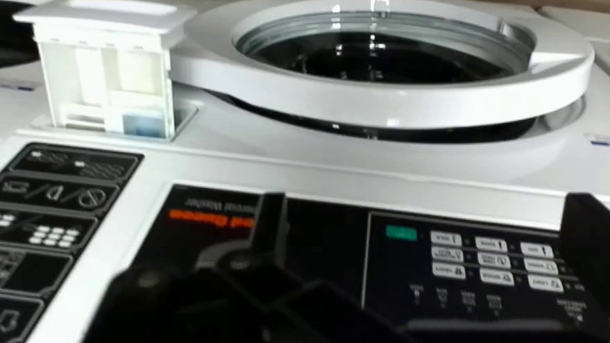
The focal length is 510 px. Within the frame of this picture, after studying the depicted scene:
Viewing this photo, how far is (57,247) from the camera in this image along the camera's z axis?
14.85 inches

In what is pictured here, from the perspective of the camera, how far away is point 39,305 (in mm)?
335

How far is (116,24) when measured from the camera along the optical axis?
0.440m

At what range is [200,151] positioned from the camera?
0.490 meters

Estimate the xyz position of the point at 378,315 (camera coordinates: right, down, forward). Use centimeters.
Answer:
(4.9, 9.5, 33.9)

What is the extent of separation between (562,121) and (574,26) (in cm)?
47.7

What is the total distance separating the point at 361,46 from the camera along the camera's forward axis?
2.783 ft

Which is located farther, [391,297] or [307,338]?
[391,297]

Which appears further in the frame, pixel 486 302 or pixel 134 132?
pixel 134 132

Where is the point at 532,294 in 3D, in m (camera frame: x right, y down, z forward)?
(0.160, 0.087, 0.355)

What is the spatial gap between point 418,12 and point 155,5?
0.490 meters

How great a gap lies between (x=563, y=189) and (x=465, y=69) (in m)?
0.337

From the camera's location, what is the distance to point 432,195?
0.444m

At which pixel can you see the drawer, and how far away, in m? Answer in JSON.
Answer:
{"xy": [107, 76], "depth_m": 0.483}

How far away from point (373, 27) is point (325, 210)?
1.724 ft

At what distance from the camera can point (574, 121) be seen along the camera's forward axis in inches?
23.21

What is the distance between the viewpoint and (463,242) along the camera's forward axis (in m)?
0.395

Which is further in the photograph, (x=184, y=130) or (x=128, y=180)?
(x=184, y=130)
